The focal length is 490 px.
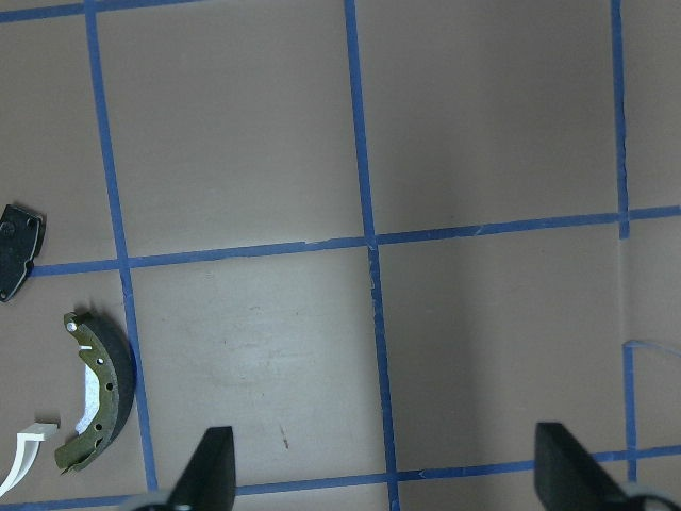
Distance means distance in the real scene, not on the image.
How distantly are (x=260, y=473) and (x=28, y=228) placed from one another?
325mm

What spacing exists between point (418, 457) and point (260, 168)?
323 millimetres

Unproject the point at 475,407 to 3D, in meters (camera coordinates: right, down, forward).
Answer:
(0.130, 0.147, 0.486)

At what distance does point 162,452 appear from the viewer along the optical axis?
492 mm

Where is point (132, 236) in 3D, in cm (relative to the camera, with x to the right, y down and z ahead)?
(-20.2, -2.0, 47.2)

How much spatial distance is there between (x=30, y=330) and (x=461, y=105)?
46.7 cm

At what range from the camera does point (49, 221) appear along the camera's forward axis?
0.471 metres

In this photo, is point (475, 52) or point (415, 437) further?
point (415, 437)

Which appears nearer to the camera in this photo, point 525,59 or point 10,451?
point 525,59

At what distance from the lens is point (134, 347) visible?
483mm

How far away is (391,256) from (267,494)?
0.270 m

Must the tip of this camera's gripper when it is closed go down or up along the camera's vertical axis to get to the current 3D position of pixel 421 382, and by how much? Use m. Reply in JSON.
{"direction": "down", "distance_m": 0.065}

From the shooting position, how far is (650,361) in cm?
48.2

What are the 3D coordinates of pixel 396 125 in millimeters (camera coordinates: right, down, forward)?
(50, -124, 461)

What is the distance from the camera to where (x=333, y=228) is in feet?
1.545

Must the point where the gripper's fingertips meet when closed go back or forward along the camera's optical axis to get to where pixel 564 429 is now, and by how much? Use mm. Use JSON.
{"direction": "back", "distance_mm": 22}

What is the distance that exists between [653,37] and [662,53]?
17 mm

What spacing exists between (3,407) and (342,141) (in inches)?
16.73

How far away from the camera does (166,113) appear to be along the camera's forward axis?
461 mm

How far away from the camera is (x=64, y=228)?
1.546 feet

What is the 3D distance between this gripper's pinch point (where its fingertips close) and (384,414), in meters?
0.343

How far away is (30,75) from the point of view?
45.8 cm

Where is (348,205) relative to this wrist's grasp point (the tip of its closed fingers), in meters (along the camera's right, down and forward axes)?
(-0.008, -0.106, 0.309)

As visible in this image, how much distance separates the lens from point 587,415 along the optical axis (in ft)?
1.597

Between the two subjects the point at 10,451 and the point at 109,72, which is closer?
the point at 109,72
